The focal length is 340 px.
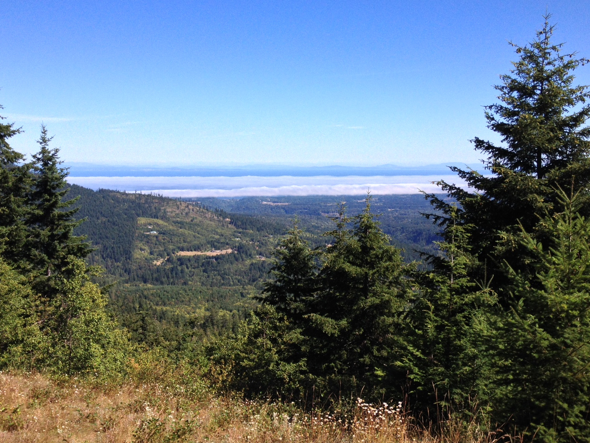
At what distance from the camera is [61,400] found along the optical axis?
6.21 m

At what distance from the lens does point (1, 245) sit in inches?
628

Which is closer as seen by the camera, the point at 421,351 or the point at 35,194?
the point at 421,351

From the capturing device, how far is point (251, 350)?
17078 mm

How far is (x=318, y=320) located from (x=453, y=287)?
6.34 metres

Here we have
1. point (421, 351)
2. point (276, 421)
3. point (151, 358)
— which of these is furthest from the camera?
point (151, 358)

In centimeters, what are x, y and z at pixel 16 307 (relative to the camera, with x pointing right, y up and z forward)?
(-1063, -327, 1314)

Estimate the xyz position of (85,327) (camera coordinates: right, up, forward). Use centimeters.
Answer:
(-779, -392, 1276)

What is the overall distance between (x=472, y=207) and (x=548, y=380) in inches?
268

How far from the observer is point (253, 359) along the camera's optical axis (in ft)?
51.0

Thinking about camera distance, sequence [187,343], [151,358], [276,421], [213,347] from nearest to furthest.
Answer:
[276,421] → [151,358] → [213,347] → [187,343]

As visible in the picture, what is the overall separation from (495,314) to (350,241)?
7126mm

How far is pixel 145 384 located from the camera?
7.84 metres

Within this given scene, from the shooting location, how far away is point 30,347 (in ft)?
42.5

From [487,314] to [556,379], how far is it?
43.7 inches

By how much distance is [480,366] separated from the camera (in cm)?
536

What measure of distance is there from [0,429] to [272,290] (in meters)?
12.4

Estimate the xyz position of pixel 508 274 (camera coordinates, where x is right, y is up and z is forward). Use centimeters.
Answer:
(345, -86, 555)

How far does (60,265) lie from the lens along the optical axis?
19.0m

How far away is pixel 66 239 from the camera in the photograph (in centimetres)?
1903

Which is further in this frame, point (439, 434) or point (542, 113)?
point (542, 113)

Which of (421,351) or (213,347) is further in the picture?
(213,347)

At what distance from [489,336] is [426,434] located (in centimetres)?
152
